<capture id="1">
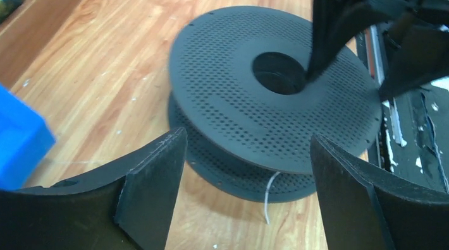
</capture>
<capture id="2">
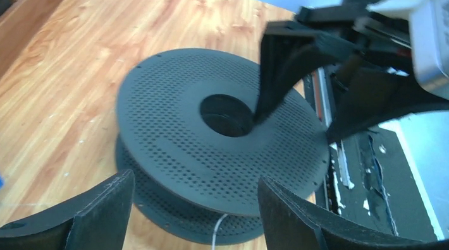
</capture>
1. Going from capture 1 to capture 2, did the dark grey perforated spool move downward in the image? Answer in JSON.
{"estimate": "yes"}
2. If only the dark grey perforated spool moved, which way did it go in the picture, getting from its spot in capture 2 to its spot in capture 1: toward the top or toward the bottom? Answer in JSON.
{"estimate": "toward the top"}
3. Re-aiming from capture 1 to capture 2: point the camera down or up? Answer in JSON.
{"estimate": "up"}
